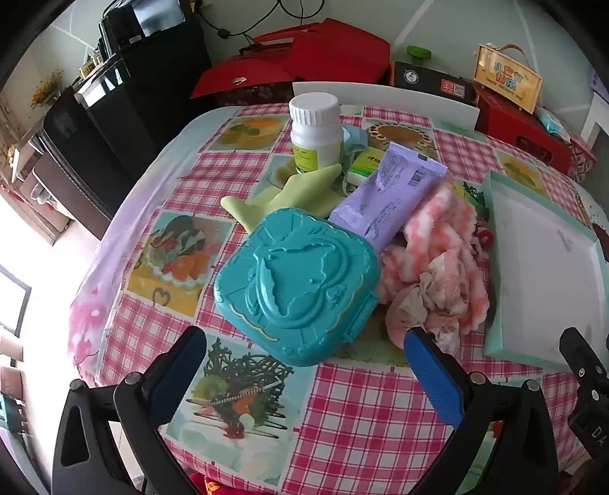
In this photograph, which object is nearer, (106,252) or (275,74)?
(106,252)

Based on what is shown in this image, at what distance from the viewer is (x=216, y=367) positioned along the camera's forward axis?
0.596 ft

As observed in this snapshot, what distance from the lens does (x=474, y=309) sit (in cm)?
14.6

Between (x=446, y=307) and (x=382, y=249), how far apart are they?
7.0cm

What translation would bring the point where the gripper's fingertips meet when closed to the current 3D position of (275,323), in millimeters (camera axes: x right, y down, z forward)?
(-13, -5, -21)

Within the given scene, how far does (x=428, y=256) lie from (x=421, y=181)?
0.066 meters

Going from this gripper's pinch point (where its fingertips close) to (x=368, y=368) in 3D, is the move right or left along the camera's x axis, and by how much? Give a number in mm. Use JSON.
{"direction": "right", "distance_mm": 52}

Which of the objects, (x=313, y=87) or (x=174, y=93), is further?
(x=174, y=93)

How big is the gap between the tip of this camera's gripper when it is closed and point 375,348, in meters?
0.083

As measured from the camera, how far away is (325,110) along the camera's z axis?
18.6 cm

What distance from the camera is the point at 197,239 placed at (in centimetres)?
24.7

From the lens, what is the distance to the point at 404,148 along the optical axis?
0.604 ft

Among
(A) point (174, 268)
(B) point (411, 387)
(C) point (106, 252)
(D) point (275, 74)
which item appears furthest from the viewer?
(D) point (275, 74)

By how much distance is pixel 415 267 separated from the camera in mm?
155

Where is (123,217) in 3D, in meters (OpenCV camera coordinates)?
(-0.289, -0.072, 0.290)

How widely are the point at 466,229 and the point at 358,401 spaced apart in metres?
0.177

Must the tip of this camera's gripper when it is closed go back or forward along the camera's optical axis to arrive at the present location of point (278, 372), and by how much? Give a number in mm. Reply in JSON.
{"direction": "forward", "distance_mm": 46}

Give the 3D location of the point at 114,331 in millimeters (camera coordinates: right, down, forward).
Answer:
(-227, 84, 203)

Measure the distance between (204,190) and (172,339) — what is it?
19.4cm

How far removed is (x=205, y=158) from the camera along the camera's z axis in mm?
324

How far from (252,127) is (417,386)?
0.429 metres

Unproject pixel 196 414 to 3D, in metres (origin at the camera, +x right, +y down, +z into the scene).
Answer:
(-0.094, 0.134, 0.158)

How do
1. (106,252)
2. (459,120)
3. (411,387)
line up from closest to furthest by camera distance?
1. (411,387)
2. (106,252)
3. (459,120)

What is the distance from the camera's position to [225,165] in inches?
12.24

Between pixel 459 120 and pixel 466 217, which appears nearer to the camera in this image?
pixel 466 217

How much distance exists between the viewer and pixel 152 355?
19.0 cm

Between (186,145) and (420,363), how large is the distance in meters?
0.466
